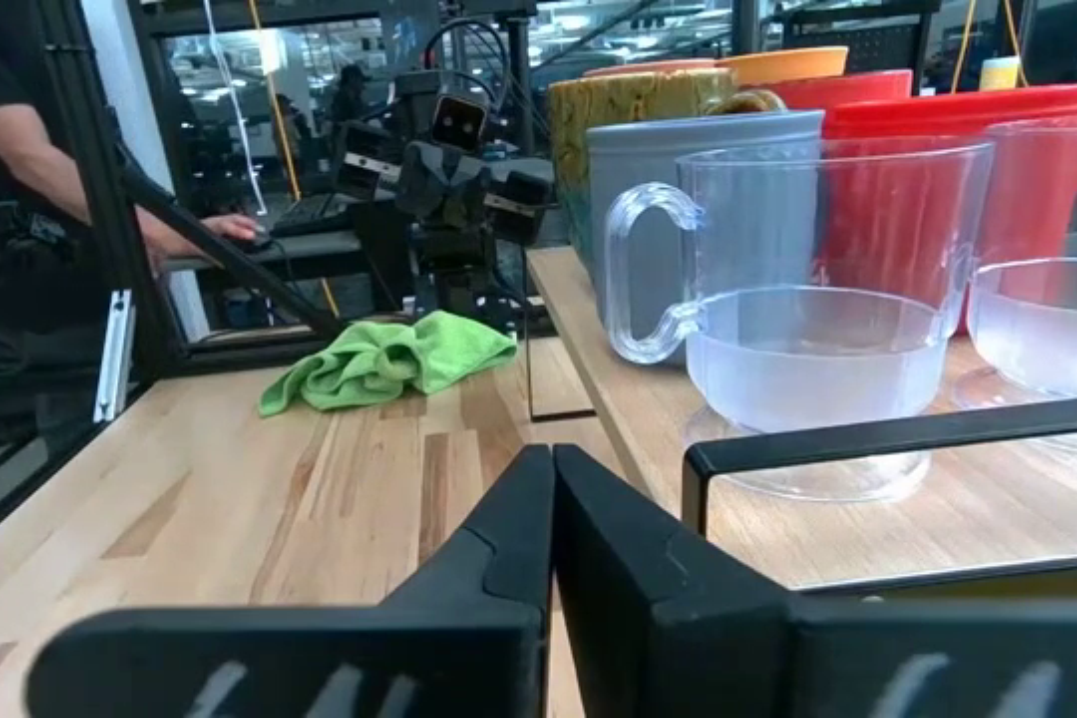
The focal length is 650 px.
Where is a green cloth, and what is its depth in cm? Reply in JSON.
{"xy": [383, 358], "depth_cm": 66.1}
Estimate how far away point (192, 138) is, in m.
3.52
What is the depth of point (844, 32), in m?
2.26
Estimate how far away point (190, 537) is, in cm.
45.5
